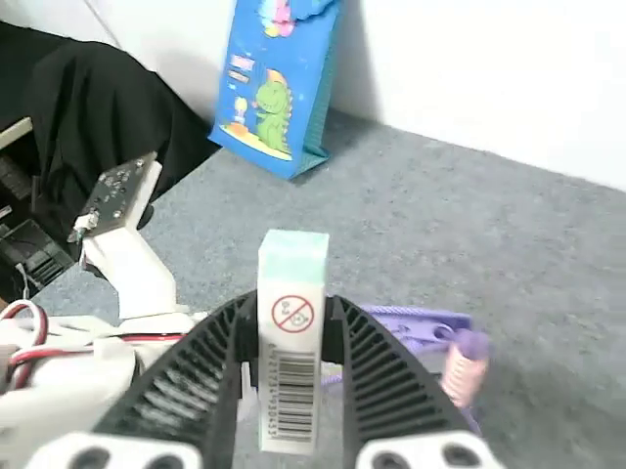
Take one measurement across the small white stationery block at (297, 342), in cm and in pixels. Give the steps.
Physical size ≈ 1.8 cm
Edge pixels: (258, 340), (321, 344)
Size in the image = √((321 - 258)² + (344 - 340)²) = 63 px
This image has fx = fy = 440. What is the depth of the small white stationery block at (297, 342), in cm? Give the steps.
Depth = focal length × physical size / size in the image = 440 × 1.8 / 63 = 12.6 cm
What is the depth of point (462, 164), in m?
0.569
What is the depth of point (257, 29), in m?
0.620
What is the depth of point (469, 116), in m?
0.522
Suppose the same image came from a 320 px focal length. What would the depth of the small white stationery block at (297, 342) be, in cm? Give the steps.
Depth = focal length × physical size / size in the image = 320 × 1.8 / 63 = 9.1 cm
